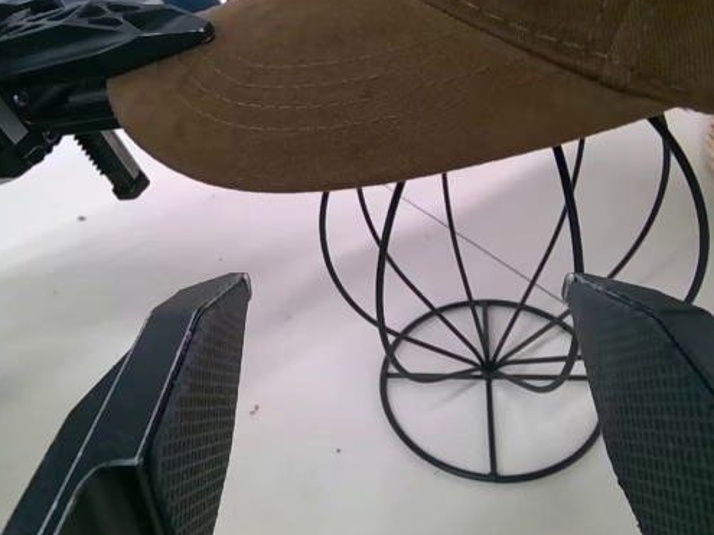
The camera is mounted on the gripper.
Query: Measure point [423, 144] to the hat stand @ [504, 322], straight line.
Result: ~252 mm
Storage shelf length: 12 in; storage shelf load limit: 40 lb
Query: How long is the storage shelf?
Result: 12 inches
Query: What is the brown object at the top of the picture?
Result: It is a brown fabric cap with a stitched brim.
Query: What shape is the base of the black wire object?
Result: A circle with spokes
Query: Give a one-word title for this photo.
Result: Cap
